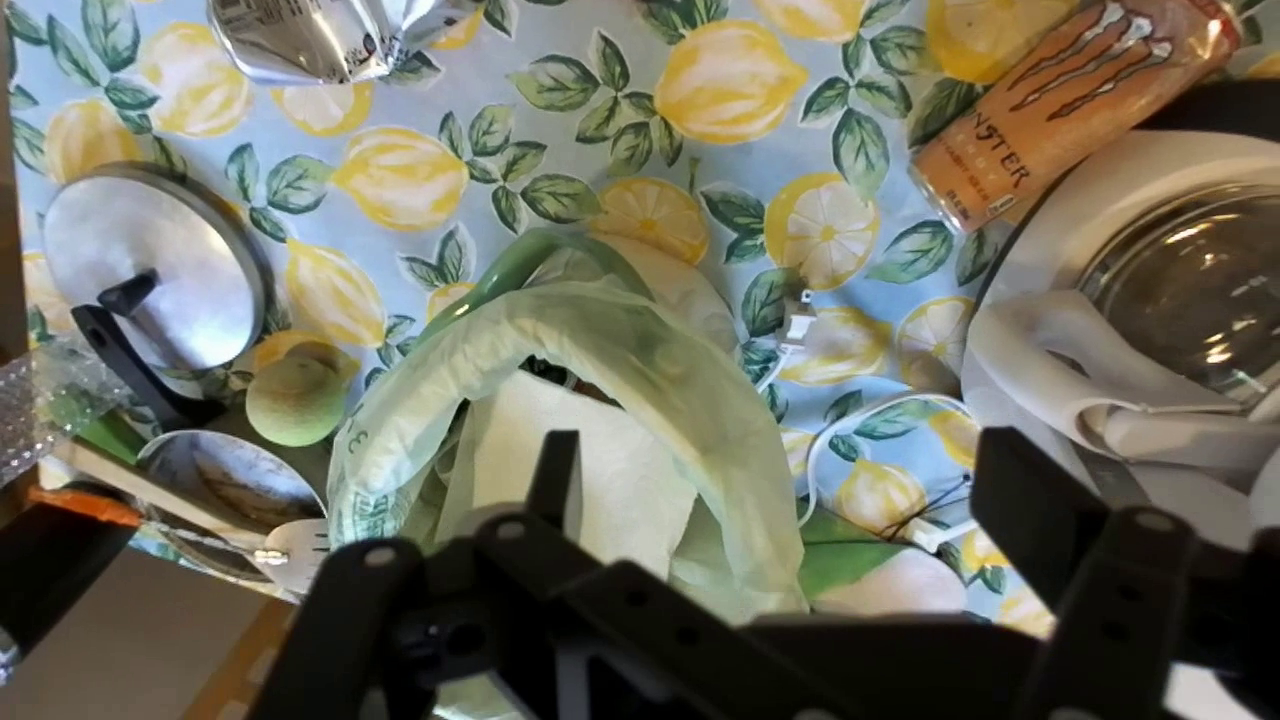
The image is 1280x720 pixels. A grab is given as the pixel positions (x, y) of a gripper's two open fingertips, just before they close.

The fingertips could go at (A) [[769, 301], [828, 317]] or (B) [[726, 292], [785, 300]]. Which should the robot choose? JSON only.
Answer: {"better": "A", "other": "finger_hits_object"}

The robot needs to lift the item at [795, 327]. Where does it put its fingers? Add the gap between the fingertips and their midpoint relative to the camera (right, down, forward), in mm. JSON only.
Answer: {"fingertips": [[765, 317], [823, 328]], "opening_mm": 41, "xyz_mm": [103, -30, 506]}

